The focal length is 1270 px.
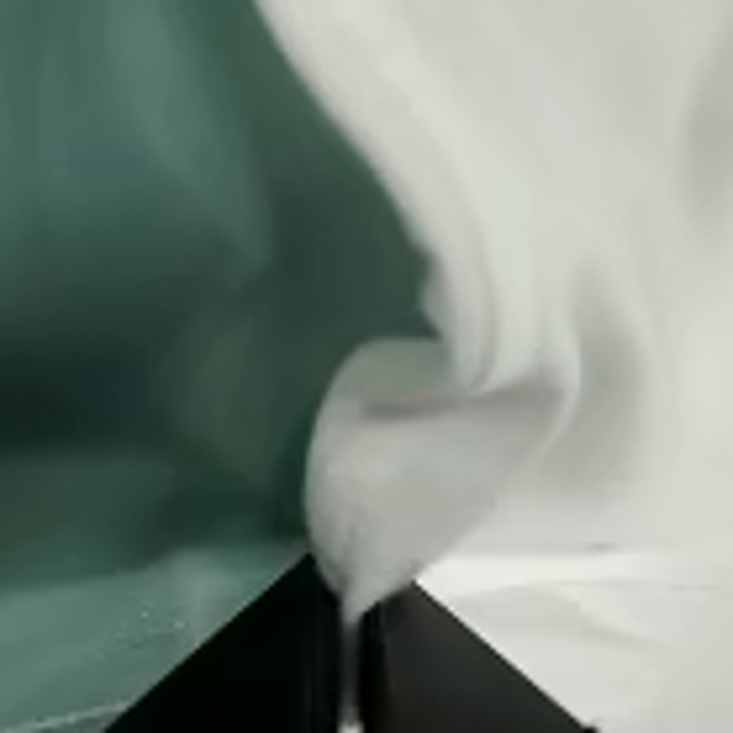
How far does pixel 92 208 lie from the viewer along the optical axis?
12.3 centimetres

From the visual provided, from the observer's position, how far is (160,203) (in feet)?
0.42

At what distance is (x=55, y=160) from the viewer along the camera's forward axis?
0.385 ft

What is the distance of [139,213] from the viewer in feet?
0.41

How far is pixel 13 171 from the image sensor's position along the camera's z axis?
11.6cm

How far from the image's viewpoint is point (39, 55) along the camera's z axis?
11.1 cm
